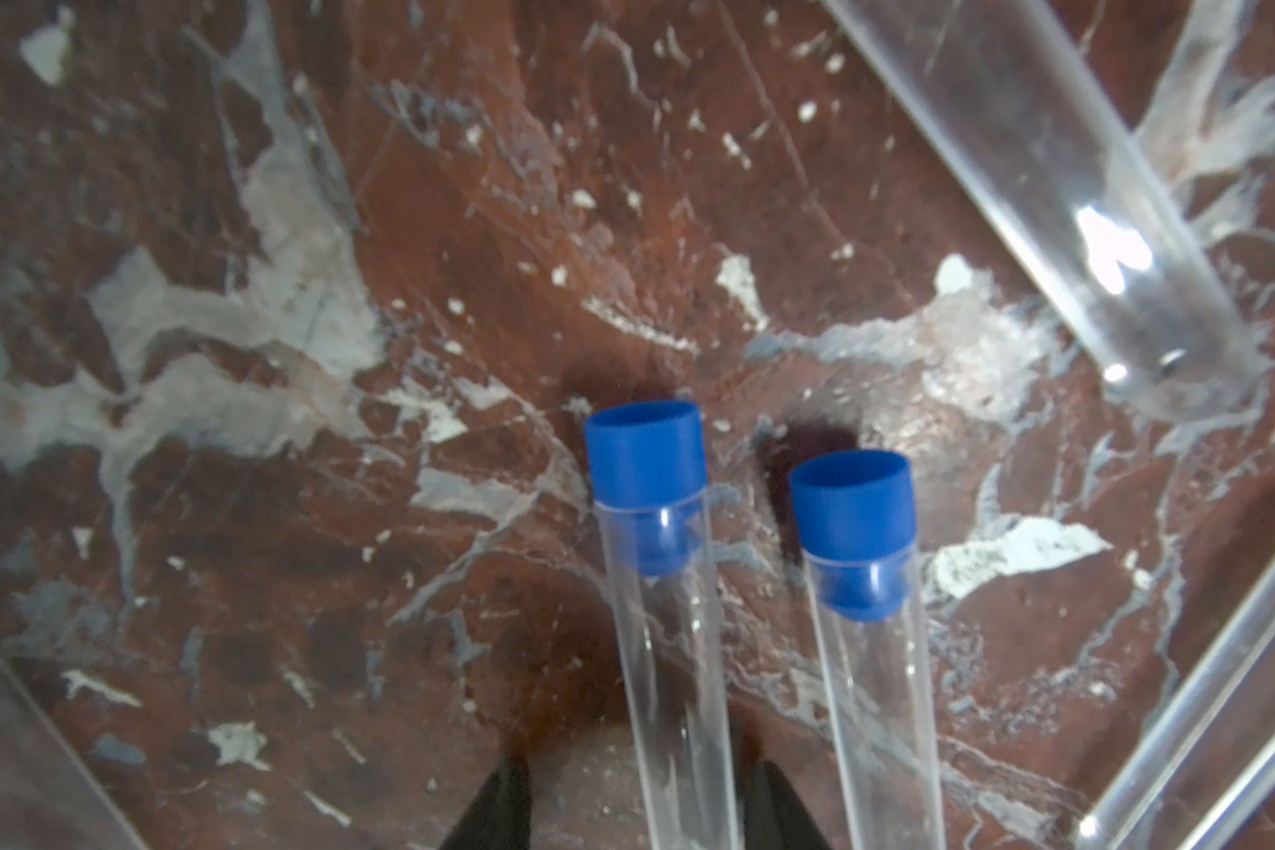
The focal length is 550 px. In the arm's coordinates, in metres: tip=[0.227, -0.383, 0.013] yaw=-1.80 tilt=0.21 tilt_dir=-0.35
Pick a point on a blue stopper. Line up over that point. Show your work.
Blue stopper: at (851, 491)
Where the gripper would land: (636, 783)
Offset right in the picture ~ 0.027 m
Offset up in the picture ~ 0.055 m
Picture right, in the arm's axes = (cos(yaw), sin(yaw)) = (cos(-1.80), sin(-1.80)) = (-0.227, -0.974)
Picture up, in the arm's axes = (-sin(yaw), cos(yaw)) = (0.974, -0.227)
Move = offset right * picture right + offset up * picture up = 0.027 * (-0.227, -0.974) + 0.055 * (0.974, -0.227) = (0.047, -0.039) m
Goal = tip + move = (0.227, -0.383) + (0.047, -0.039) = (0.274, -0.422) m
Length of the move = sqrt(0.047**2 + (-0.039)**2) = 0.061 m
Lined up before the move (within 0.02 m)? 0.061 >= 0.02, so no
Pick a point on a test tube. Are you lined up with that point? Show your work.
Test tube: at (657, 670)
Where the gripper would land: (636, 783)
Offset right in the picture ~ 0.003 m
Offset up in the picture ~ 0.022 m
Picture right, in the arm's axes = (cos(yaw), sin(yaw)) = (cos(-1.80), sin(-1.80)) = (-0.227, -0.974)
Picture up, in the arm's axes = (-sin(yaw), cos(yaw)) = (0.974, -0.227)
Move = offset right * picture right + offset up * picture up = 0.003 * (-0.227, -0.974) + 0.022 * (0.974, -0.227) = (0.021, -0.008) m
Goal = tip + move = (0.227, -0.383) + (0.021, -0.008) = (0.248, -0.391) m
Length of the move = sqrt(0.021**2 + (-0.008)**2) = 0.022 m
Lined up (within 0.02 m)? 0.022 >= 0.02, so no
